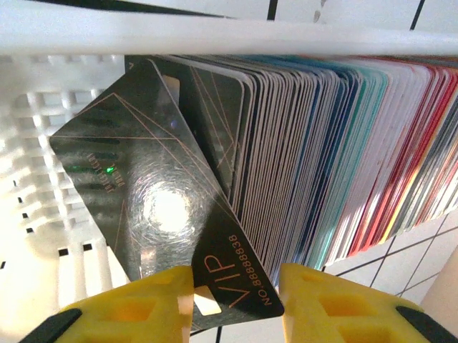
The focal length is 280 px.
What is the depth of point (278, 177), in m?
0.08
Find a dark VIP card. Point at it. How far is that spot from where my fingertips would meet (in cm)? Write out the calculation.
Where the fingertips would meet: at (235, 278), depth: about 9.3 cm
Dark VIP card: at (134, 162), depth: about 8.4 cm
Forward = object depth - fingertip depth = 8.4 - 9.3 = -0.9 cm
Right of the fingertips: about -3.0 cm
Down from the fingertips: about -3.8 cm
Total distance = sqrt(forward^2 + right^2 + down^2) = sqrt((-0.9)^2 + (-3.0)^2 + (-3.8)^2) = 4.9 cm
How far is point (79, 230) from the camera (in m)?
0.12
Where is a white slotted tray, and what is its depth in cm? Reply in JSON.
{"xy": [46, 221], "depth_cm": 11.3}
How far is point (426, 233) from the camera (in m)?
0.33
